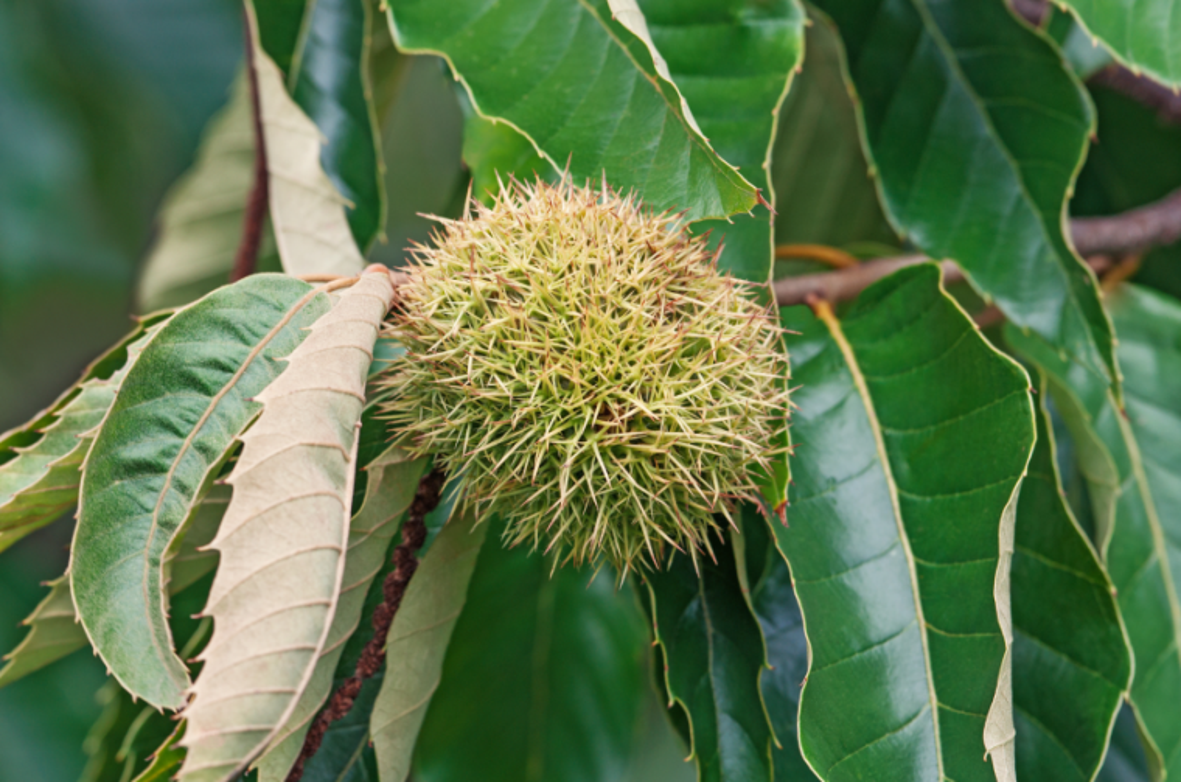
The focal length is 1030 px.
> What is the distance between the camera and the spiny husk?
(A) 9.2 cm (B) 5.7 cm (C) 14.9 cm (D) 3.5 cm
C
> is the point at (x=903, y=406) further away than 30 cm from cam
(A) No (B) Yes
A
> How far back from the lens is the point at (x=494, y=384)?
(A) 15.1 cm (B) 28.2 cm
A
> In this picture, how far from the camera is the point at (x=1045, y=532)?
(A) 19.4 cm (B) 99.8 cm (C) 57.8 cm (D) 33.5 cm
A
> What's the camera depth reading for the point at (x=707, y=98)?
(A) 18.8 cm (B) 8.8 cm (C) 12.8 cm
A
